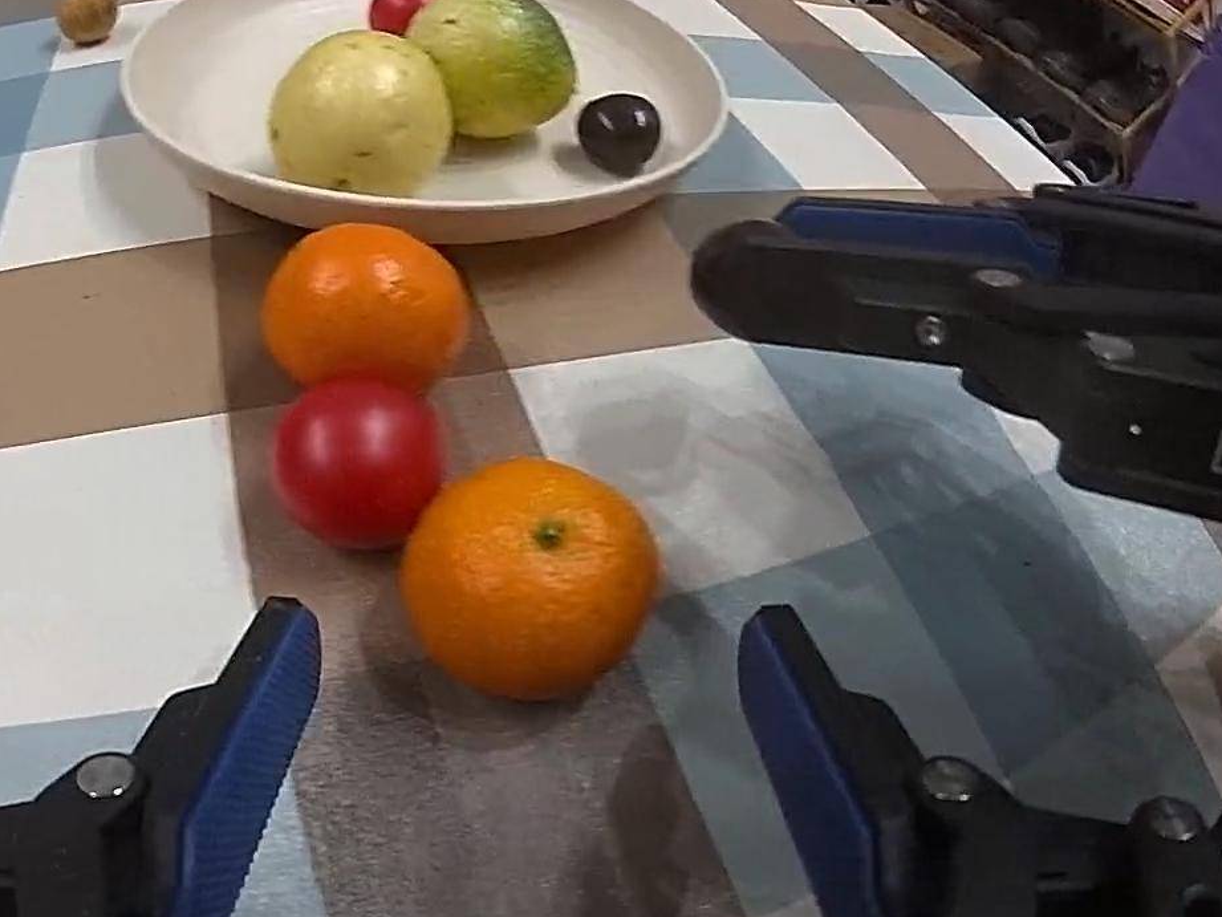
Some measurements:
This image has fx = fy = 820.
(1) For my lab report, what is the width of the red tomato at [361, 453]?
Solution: Approx. 0.030 m.
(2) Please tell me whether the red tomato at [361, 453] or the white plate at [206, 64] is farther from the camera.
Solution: The white plate.
